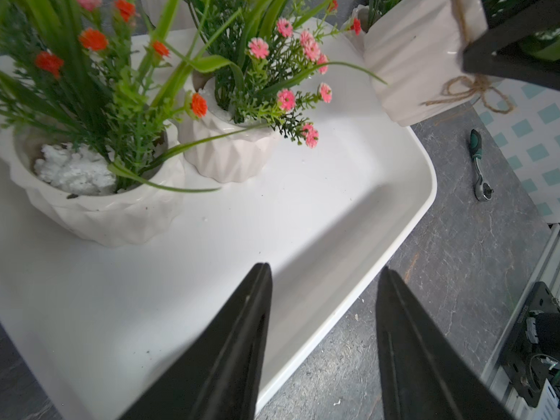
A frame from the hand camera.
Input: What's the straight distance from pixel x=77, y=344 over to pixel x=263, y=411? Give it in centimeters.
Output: 14.4
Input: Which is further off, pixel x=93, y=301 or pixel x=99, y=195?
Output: pixel x=93, y=301
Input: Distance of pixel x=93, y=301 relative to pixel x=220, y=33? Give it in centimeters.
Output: 19.8
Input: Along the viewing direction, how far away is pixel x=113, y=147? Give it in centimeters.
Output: 14.7
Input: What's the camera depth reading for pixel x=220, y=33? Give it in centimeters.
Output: 15.6
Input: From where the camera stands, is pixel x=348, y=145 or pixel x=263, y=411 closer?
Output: pixel x=263, y=411
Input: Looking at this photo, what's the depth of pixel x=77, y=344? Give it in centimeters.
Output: 17.9
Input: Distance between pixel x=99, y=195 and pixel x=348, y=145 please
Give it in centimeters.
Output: 26.8
